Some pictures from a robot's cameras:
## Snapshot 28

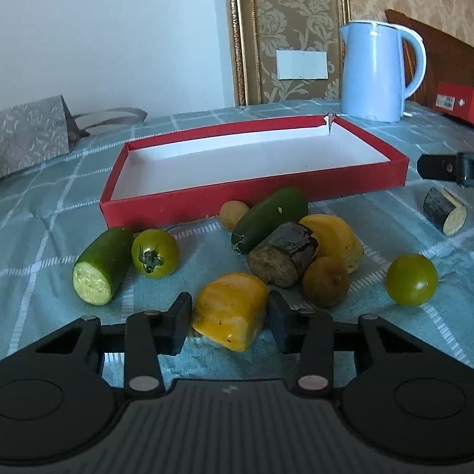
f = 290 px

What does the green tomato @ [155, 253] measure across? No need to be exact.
I'd say 0.03 meters.
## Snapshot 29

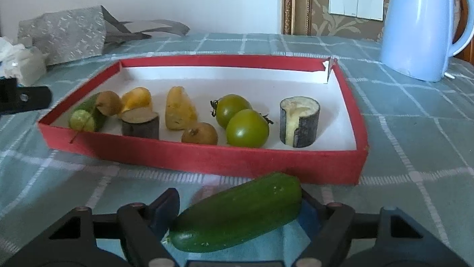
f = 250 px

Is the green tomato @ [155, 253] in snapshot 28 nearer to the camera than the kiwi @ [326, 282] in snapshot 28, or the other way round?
The kiwi is the nearer one.
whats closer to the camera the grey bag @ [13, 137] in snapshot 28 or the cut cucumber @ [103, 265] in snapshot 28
The nearer one is the cut cucumber.
